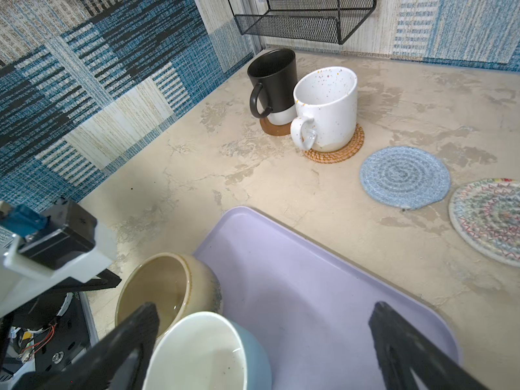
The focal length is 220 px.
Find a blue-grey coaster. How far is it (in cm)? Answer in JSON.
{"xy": [405, 177], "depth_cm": 30.4}
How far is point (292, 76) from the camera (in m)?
0.385
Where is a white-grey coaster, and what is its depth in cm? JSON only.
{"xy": [513, 224], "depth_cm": 23.6}
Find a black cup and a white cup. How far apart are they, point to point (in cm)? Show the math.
Black cup: pixel (277, 77), depth ~ 36.7 cm
White cup: pixel (327, 105), depth ~ 29.4 cm
Difference across the image ~ 9.5 cm
Depth difference = 36.7 - 29.4 = 7.3 cm
Total distance = sqrt(difference across the image**2 + depth difference**2) = sqrt(9.5**2 + 7.3**2) = 12.0 cm
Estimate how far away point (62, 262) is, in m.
0.167
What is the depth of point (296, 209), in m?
0.335
